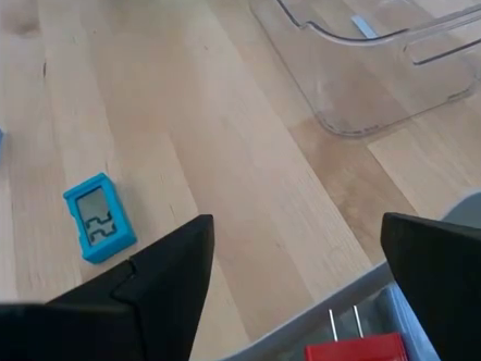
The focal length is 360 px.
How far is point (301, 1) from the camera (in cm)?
38.6
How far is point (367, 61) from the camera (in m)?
0.211
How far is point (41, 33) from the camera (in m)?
0.413
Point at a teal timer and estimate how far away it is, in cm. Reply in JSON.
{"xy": [105, 231], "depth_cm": 25.7}
